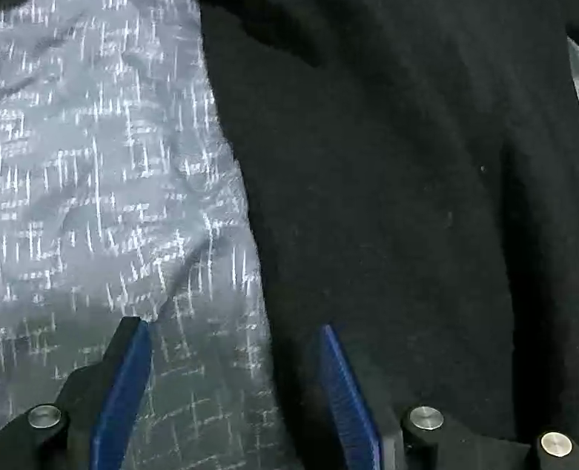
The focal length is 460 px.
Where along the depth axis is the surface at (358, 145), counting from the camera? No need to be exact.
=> ~21 cm
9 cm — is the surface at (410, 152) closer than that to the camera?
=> nope
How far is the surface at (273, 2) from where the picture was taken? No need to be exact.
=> ~20 cm
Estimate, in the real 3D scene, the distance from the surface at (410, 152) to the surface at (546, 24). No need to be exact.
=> ~27 cm
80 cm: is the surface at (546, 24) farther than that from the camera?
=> nope
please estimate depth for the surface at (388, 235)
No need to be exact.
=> ~21 cm
